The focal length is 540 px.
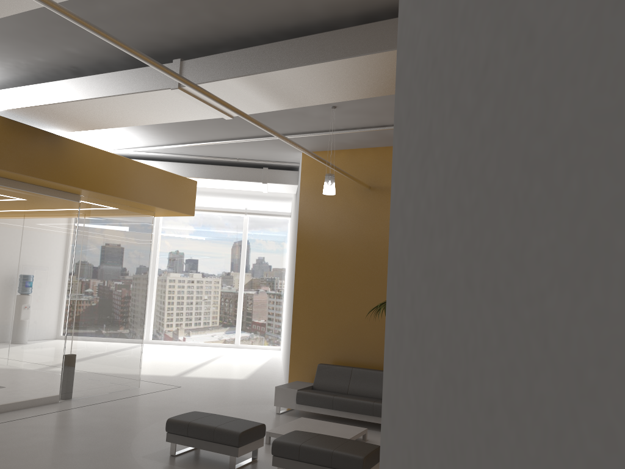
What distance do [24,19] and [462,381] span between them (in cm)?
599

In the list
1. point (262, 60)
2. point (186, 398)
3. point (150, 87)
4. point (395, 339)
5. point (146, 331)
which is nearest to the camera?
point (395, 339)

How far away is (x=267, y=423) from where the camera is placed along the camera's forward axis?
7.87 m

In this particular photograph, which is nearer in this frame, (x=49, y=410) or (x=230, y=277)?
(x=49, y=410)

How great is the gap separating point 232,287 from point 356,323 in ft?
30.0

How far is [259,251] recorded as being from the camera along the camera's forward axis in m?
17.9

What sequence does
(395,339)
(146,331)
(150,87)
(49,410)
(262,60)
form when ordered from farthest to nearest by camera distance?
(146,331) → (49,410) → (150,87) → (262,60) → (395,339)

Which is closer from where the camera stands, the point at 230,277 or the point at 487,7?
the point at 487,7

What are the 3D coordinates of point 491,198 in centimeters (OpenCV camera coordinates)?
(31, -6, 95)

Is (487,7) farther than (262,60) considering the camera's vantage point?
No

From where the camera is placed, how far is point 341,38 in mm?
4966

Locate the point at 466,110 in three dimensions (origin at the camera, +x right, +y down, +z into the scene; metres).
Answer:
(0.32, -0.25, 1.11)

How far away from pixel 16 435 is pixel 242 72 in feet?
16.8

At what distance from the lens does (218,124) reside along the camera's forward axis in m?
8.64

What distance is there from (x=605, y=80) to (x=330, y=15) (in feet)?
15.7

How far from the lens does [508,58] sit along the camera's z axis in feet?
3.01

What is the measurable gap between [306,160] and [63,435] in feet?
19.3

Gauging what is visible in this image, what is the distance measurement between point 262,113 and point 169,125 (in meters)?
1.80

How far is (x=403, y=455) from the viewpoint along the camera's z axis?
1429 mm

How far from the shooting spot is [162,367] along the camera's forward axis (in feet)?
41.1

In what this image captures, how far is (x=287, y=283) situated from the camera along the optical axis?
1432cm

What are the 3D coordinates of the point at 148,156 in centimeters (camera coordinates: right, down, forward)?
(-337, -159, 1109)

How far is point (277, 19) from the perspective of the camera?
5.18 m
